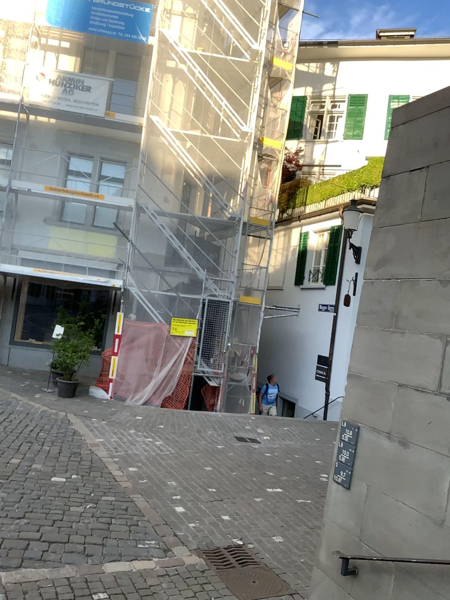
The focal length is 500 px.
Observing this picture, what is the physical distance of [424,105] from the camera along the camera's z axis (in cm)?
279

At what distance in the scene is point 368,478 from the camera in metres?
2.66

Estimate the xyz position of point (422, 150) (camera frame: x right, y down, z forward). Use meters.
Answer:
(1.08, -0.78, 2.74)

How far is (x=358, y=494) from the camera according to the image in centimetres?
271

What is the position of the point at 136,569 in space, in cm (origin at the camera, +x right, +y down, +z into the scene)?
(-73, 228, 414)

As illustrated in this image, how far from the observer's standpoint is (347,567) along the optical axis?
8.91 feet

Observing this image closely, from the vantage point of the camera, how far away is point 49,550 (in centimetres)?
423

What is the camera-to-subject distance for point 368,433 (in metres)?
2.72

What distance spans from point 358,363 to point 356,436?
1.33 feet

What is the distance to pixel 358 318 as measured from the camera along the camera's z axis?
295 centimetres

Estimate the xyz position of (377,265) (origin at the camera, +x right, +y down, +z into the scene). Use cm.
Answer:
(89, -17, 290)

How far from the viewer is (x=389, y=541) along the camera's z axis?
2465 mm

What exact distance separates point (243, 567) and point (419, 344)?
3019mm

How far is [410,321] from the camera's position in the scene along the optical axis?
2.60 metres
